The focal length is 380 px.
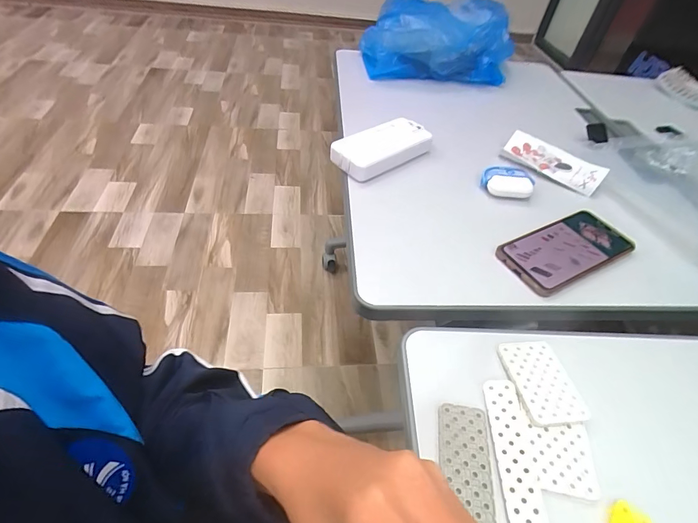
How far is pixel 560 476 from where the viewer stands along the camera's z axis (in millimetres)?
281

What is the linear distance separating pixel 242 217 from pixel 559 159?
1.036 metres

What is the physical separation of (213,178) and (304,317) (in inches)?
26.60

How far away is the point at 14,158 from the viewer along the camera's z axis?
4.755 ft

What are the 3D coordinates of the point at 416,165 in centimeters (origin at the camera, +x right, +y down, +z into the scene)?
(9.3, -13.4, 53.1)

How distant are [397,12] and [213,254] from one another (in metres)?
0.852

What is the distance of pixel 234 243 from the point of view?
1.284 meters

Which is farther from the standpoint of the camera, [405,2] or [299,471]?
[405,2]

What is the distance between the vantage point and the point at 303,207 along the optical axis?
1.354 metres

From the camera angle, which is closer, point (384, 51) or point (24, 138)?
point (384, 51)

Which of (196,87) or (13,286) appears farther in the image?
(196,87)

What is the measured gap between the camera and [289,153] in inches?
65.15

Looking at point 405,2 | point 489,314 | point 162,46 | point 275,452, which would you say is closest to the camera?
point 275,452

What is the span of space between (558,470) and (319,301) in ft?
2.941

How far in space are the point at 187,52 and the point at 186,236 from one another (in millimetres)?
1336

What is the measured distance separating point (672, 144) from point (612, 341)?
48.4 cm

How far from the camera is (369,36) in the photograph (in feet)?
2.372

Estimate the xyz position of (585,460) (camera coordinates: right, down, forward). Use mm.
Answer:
(179, 151, 290)

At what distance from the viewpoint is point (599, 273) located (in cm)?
42.3

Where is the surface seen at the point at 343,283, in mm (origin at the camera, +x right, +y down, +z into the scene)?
(-16, 68, 1189)

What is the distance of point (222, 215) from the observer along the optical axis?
132.3cm

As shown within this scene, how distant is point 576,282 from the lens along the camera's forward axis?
0.410m

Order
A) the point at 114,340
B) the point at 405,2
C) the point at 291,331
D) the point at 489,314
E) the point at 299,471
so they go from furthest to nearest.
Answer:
1. the point at 291,331
2. the point at 405,2
3. the point at 489,314
4. the point at 114,340
5. the point at 299,471
